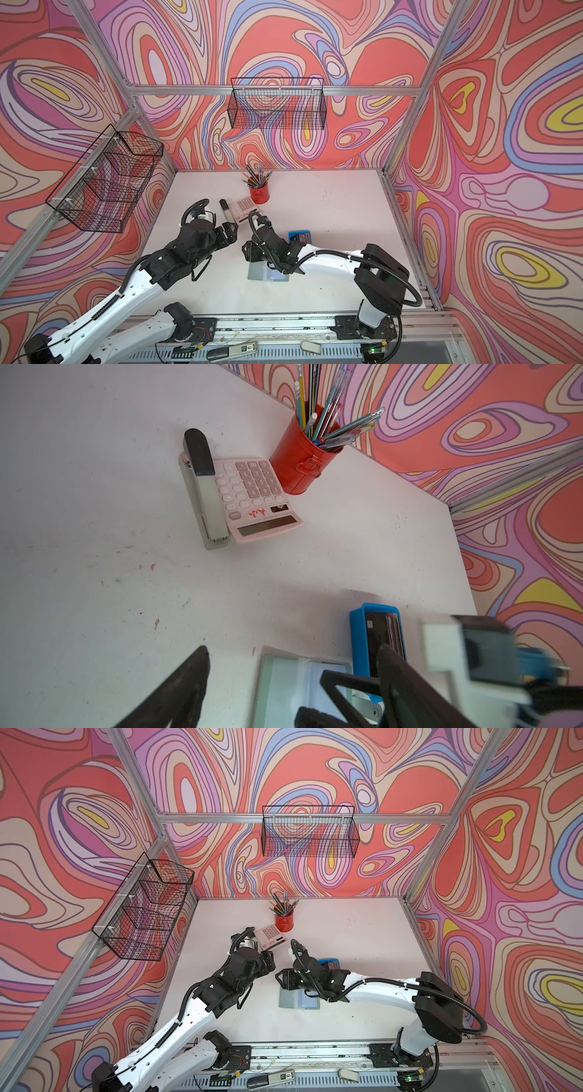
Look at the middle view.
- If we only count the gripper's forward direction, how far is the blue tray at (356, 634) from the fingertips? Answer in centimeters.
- 17.9 centimeters.
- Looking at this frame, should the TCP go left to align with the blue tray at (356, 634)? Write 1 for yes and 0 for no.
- 0
